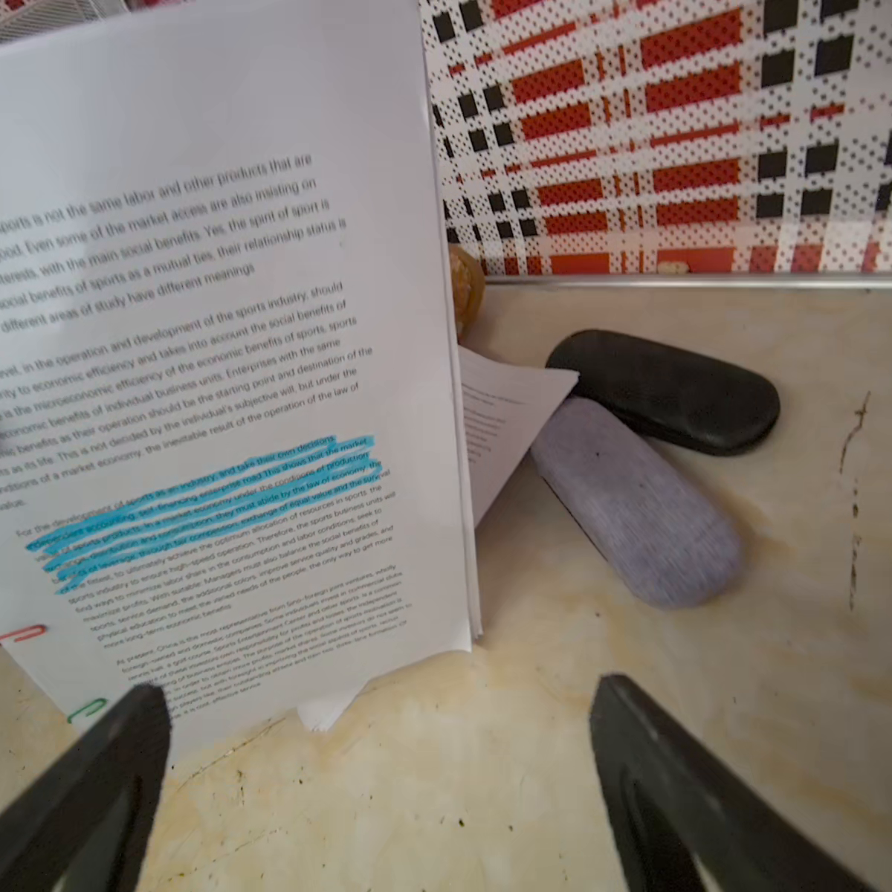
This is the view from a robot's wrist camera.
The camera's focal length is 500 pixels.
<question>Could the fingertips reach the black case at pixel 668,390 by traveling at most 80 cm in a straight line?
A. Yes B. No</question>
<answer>A</answer>
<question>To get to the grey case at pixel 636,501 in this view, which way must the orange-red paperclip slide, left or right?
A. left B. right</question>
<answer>B</answer>
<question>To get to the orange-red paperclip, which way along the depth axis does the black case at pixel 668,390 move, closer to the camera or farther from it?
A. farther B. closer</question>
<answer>B</answer>
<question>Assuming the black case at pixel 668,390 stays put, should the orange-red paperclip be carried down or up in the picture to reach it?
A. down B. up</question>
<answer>B</answer>
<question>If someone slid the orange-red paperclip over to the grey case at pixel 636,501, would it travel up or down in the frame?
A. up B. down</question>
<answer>A</answer>
